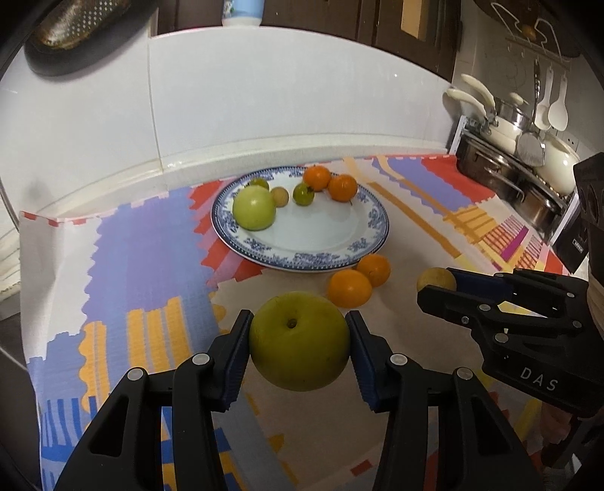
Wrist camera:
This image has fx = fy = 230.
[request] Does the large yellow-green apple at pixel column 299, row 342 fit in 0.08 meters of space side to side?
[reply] yep
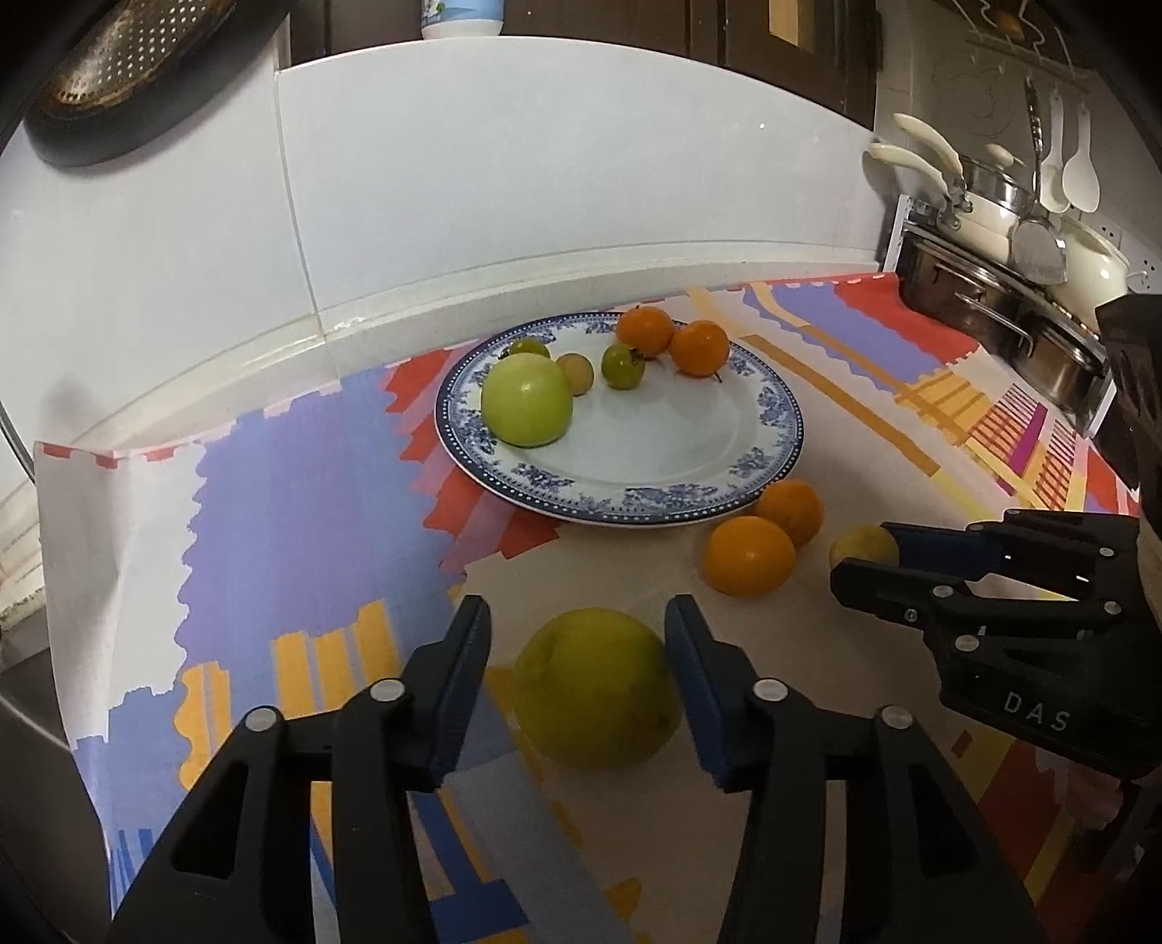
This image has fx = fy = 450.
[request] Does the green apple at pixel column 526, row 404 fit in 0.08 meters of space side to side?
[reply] yep
